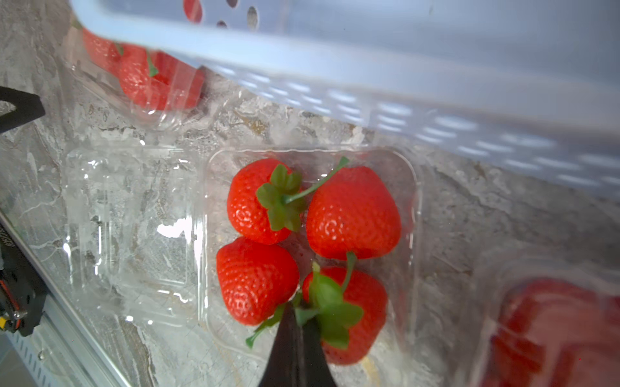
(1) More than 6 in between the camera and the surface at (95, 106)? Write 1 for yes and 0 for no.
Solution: 1
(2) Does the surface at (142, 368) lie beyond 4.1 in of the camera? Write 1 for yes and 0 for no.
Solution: 1
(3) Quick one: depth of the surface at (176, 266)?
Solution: 6.6 in
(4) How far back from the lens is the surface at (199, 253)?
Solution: 6.2 in
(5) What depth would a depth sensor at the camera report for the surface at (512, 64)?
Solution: 3.6 in
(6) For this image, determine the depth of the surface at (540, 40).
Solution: 3.4 in
